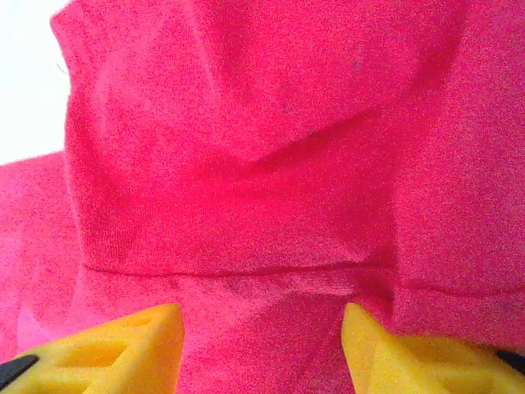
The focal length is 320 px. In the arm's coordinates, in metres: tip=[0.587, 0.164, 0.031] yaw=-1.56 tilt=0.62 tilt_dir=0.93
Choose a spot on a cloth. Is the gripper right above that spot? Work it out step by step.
Cloth: at (274, 163)
Where the gripper would land: (277, 307)
Gap right in the picture ≈ -0.002 m
Gap up in the picture ≈ 0.045 m
Picture right, in the arm's axes = (cos(yaw), sin(yaw)) = (cos(-1.56), sin(-1.56)) = (0.011, -1.000)
Picture up, in the arm's axes = (-sin(yaw), cos(yaw)) = (1.000, 0.011)
Move = gap right * picture right + gap up * picture up = -0.002 * (0.011, -1.000) + 0.045 * (1.000, 0.011) = (0.045, 0.002) m
New position = tip + move = (0.587, 0.164) + (0.045, 0.002) = (0.632, 0.166) m
Length of the move = sqrt(0.045^2 + 0.002^2) = 0.045 m
Lined up (within 0.02 m)? 0.045 >= 0.02, so no
